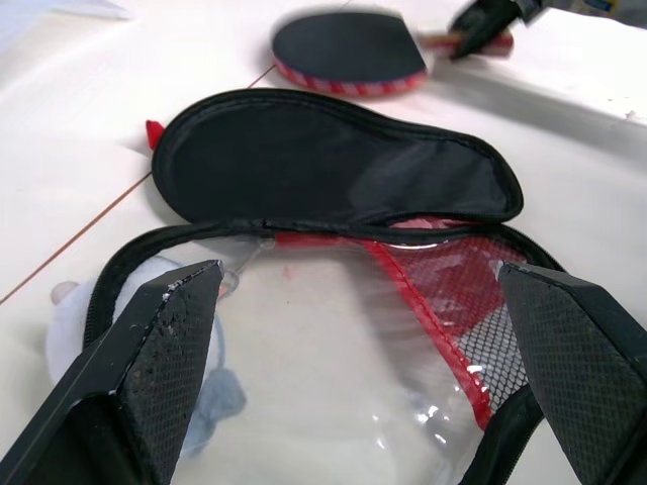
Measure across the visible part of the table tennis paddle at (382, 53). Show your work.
Actual size ≈ 18.0 cm
Endpoints: (273, 53), (451, 53)
Size in pixels = 451 − 273 = 178 px
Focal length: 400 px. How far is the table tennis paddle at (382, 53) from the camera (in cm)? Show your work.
Depth = focal length × actual size ÷ size in pixels = 400 × 18.0 ÷ 178 = 40.4 cm
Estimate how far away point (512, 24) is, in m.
0.367
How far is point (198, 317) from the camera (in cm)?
8.6
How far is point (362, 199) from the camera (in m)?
0.272
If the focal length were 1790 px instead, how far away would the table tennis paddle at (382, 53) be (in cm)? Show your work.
Depth = focal length × actual size ÷ size in pixels = 1790 × 18.0 ÷ 178 = 181.0 cm
